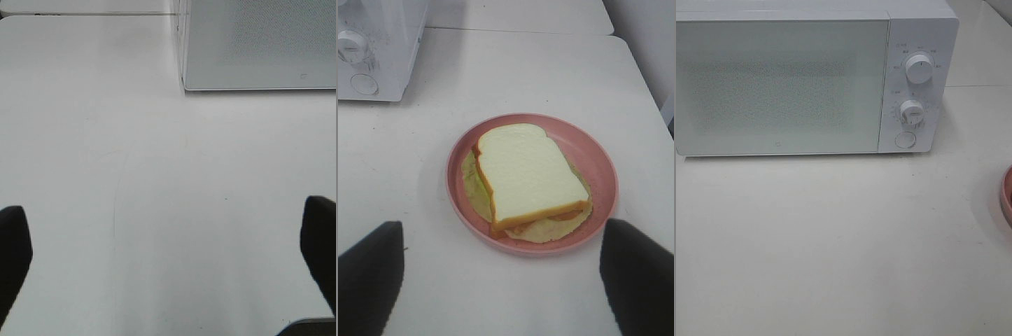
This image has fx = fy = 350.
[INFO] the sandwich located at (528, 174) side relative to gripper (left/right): right
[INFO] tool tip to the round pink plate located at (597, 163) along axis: 30.9cm
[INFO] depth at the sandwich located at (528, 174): 38.9cm
